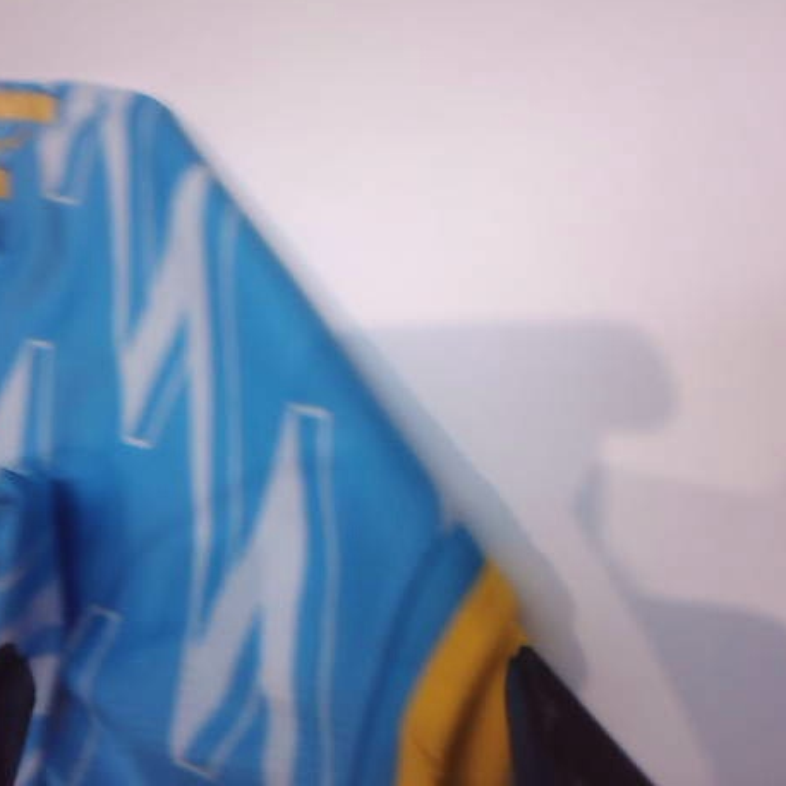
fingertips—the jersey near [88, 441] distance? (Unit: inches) Approx. 6.4 in
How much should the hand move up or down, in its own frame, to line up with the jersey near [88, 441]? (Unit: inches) Down by 2.5 in
